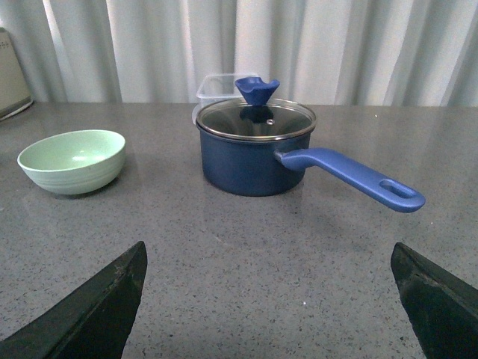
Compared with the left side of the image, does the right side show less or more of the long blue handle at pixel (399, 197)?
Answer: more
If this photo were printed and then turned round through a full circle, which side would the long blue handle be on, right or left?
Answer: right
